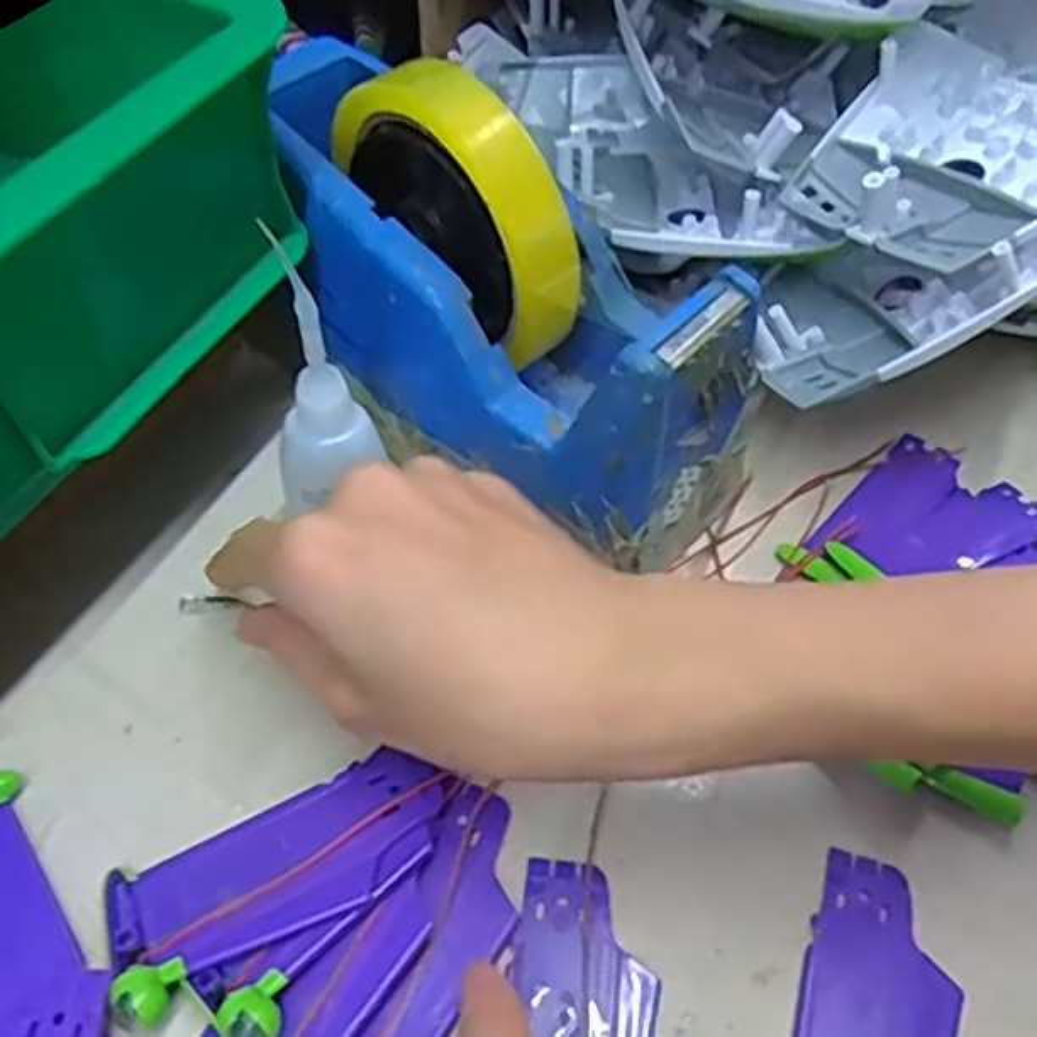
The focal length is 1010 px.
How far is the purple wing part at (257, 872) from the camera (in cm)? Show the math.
Opposite edges: (110, 962), (439, 771)
Real span ≈ 10.0 cm
Span in pixels = √((439 - 110)² + (962 - 771)²) = 380 px
Distance from the camera = focal length × real span / span in pixels = 1010 × 10.0 / 380 = 26.6 cm
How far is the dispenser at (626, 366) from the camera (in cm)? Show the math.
Opposite edges: (270, 118), (752, 396)
Real span ≈ 18.0 cm
Span in pixels = √((752 - 270)² + (396 - 118)²) = 556 px
Distance from the camera = focal length × real span / span in pixels = 1010 × 18.0 / 556 = 32.7 cm
